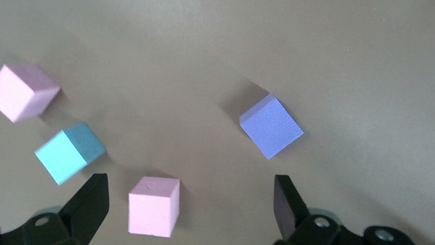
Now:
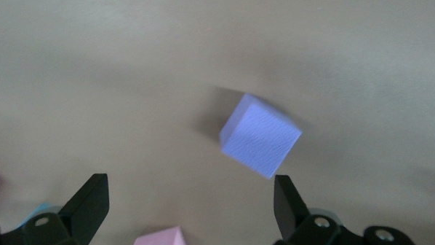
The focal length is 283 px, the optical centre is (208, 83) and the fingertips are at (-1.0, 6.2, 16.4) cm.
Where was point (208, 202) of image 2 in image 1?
[210, 167]
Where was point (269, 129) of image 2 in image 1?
[280, 122]
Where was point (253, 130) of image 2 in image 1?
[268, 118]
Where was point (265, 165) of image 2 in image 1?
[269, 148]
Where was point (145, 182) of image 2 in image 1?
[167, 135]
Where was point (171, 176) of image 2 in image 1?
[189, 137]
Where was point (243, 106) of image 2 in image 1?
[265, 101]
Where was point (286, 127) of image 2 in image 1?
[293, 125]
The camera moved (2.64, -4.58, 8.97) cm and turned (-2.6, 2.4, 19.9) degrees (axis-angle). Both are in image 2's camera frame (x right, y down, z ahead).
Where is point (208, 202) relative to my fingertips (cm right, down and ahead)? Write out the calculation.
In image 1: (210, 167)
Lens distortion: small
Corrected for the turn = (210, 167) rotated by (2.6, -2.4, -19.9) degrees = (224, 150)
Disparity in y = 150 − 202 = -52 px
Pixels from centre = 150 − 83 = 67 px
Depth = (focal length × move down − pixels from centre × move ahead) ÷ disparity = (283 × (-4.58) − 67 × 8.97) ÷ (-52) = (-1296.14 − 600.99) ÷ (-52) = -1897.13 ÷ (-52) = 36.5 cm
Right of the camera = (x − centre x) × depth ÷ focal length = (208 − 208) × 36.5 ÷ 283 = 0.0 cm
Down from the camera = (y − centre y) × depth ÷ focal length = (202 − 83) × 36.5 ÷ 283 = 15.3 cm
From the fingertips = (right, down, depth) − fingertips = (0.0, 15.3, 36.5) − (-1.0, 6.2, 16.4) = (1.0, 9.1, 20.1) cm
Between the fingers? no
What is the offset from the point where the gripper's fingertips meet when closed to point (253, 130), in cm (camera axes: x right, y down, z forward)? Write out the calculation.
In image 1: (268, 118)
Lens distortion: small
Corrected for the turn = (268, 118) rotated by (2.6, -2.4, -19.9) degrees = (262, 85)
Disparity in y = 85 − 130 = -45 px
Pixels from centre = 85 − 83 = 2 px
Depth = (focal length × move down − pixels from centre × move ahead) ÷ disparity = (283 × (-4.58) − 2 × 8.97) ÷ (-45) = (-1296.14 − 17.94) ÷ (-45) = -1314.08 ÷ (-45) = 29.2 cm
Right of the camera = (x − centre x) × depth ÷ focal length = (253 − 208) × 29.2 ÷ 283 = 4.6 cm
Down from the camera = (y − centre y) × depth ÷ focal length = (130 − 83) × 29.2 ÷ 283 = 4.8 cm
From the fingertips = (right, down, depth) − fingertips = (4.6, 4.8, 29.2) − (-1.0, 6.2, 16.4) = (5.6, -1.4, 12.8) cm
Between the fingers? no
